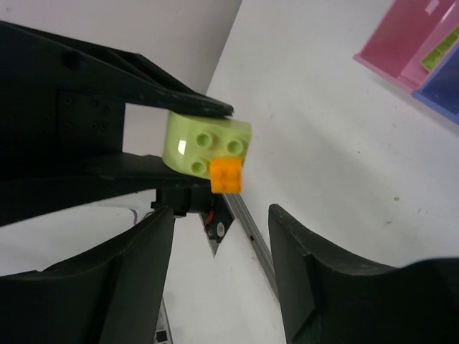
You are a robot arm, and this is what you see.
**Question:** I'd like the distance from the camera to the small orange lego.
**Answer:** roughly 146 millimetres

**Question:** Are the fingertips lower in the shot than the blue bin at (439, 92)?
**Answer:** yes

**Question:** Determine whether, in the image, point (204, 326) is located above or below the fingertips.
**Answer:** below

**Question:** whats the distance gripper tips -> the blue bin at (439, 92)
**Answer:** roughly 207 millimetres

